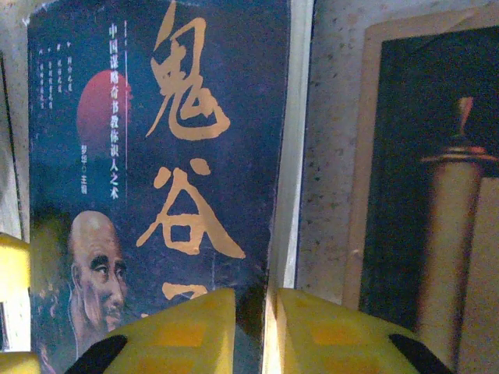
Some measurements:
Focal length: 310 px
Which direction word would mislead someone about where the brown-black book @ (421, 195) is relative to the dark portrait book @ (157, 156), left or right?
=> Left
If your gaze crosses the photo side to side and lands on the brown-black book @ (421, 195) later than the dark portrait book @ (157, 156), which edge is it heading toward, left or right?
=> Right
